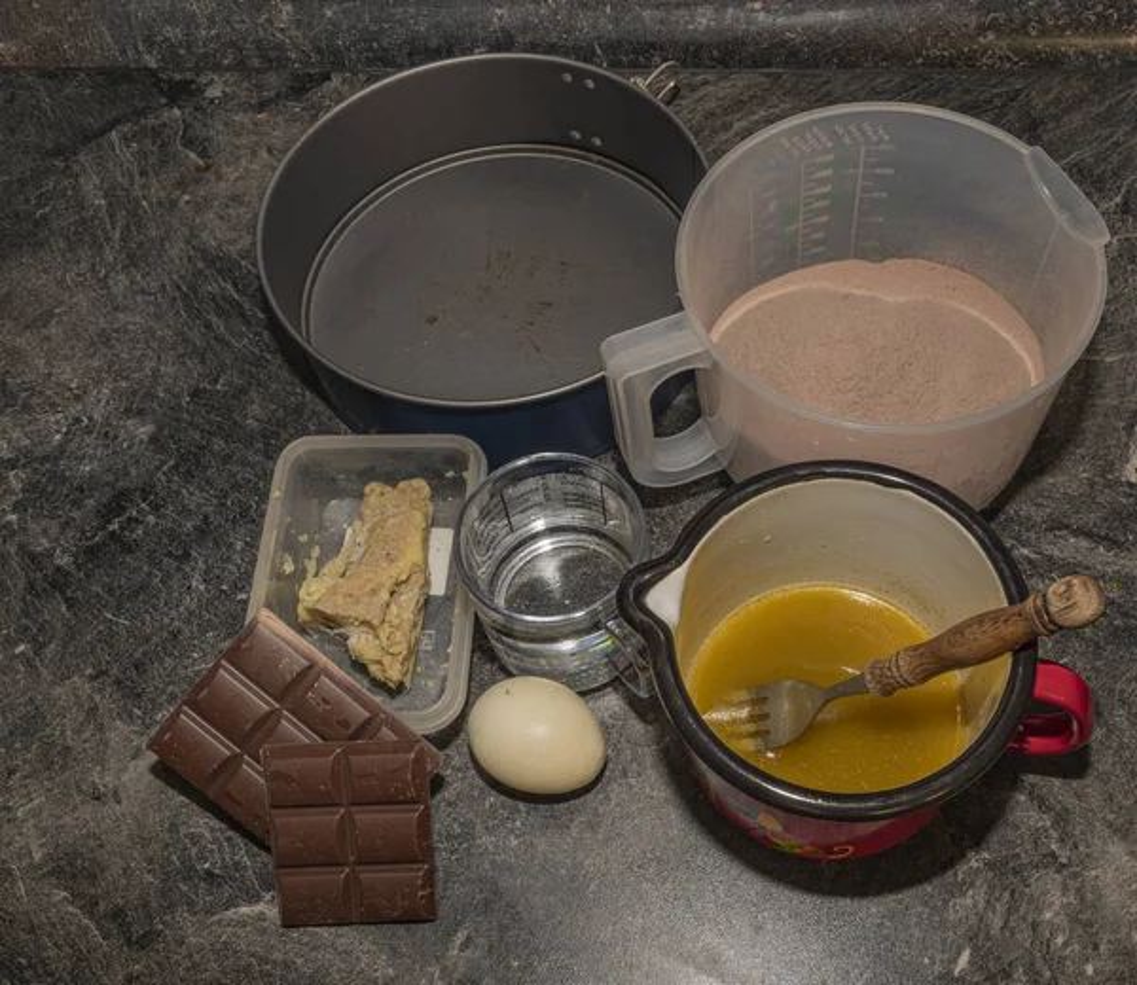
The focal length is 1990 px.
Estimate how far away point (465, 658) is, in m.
0.815
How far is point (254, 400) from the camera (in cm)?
89.9
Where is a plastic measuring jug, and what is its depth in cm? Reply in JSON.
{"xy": [870, 220], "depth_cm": 85.8}
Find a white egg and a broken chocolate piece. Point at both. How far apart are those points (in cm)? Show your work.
White egg: at (537, 735), depth ≈ 77.3 cm
Broken chocolate piece: at (266, 716), depth ≈ 79.4 cm
Offset across the image ≈ 10.8 cm
Depth offset = 79.4 - 77.3 = 2.1 cm
Straight-line distance = sqrt(offset across the image^2 + depth offset^2) = sqrt(10.8^2 + 2.1^2) = 11.0 cm
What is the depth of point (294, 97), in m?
0.977
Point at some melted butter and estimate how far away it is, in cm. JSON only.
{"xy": [827, 660], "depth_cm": 78.5}
